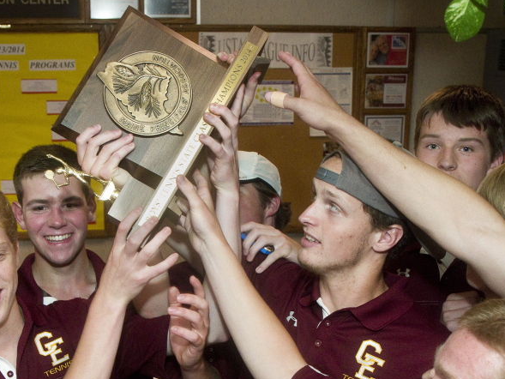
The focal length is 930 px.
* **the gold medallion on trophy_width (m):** 0.18
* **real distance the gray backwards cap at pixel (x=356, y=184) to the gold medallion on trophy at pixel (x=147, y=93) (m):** 0.45
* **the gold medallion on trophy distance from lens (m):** 1.72
